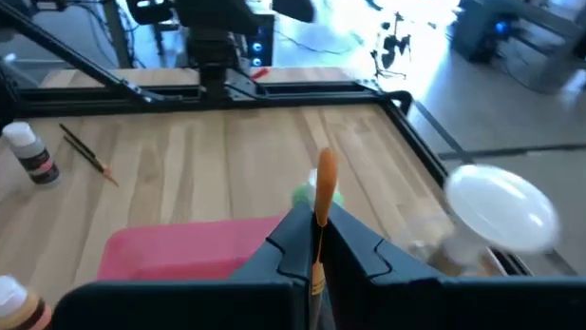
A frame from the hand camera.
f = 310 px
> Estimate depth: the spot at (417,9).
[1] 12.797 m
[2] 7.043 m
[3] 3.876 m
3
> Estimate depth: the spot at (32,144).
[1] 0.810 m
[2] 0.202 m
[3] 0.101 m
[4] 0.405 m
4
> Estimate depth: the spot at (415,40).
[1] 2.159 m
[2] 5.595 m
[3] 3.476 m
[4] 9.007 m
3
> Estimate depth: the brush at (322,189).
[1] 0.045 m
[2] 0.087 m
2
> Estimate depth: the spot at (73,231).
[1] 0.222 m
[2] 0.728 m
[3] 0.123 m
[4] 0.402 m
4
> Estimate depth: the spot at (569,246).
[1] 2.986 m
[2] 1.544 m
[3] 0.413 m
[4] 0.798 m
2
